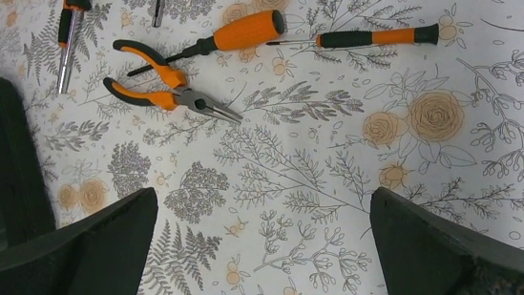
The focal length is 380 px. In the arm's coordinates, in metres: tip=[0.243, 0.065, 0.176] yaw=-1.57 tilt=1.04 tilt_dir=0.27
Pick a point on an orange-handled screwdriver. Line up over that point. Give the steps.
Orange-handled screwdriver: pixel (237, 32)
Spot straight below the gripper: (350, 190)
Error right in the image ≈ -0.091 m
Error up in the image ≈ 0.139 m
Image right, in the arm's axes = (cos(yaw), sin(yaw)) = (cos(-1.57), sin(-1.57)) = (0.001, -1.000)
Image up, in the arm's axes = (-sin(yaw), cos(yaw)) = (1.000, 0.001)
Move = error right × image right + error up × image up = -0.091 × (0.001, -1.000) + 0.139 × (1.000, 0.001) = (0.139, 0.091) m
Target = tip + move = (0.243, 0.065) + (0.139, 0.091) = (0.382, 0.156) m
Length of the move = √(0.139² + 0.091²) = 0.166 m
Lined up before the move (within 0.02 m)? 0.166 ≥ 0.02, so no
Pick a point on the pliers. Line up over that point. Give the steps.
Pliers: pixel (160, 96)
Spot straight below the gripper: (350, 190)
Error right in the image ≈ -0.177 m
Error up in the image ≈ 0.091 m
Image right, in the arm's axes = (cos(yaw), sin(yaw)) = (cos(-1.57), sin(-1.57)) = (0.001, -1.000)
Image up, in the arm's axes = (-sin(yaw), cos(yaw)) = (1.000, 0.001)
Move = error right × image right + error up × image up = -0.177 × (0.001, -1.000) + 0.091 × (1.000, 0.001) = (0.091, 0.177) m
Target = tip + move = (0.243, 0.065) + (0.091, 0.177) = (0.334, 0.242) m
Length of the move = √(0.091² + 0.177²) = 0.199 m
Lined up before the move (within 0.02 m)? 0.199 ≥ 0.02, so no
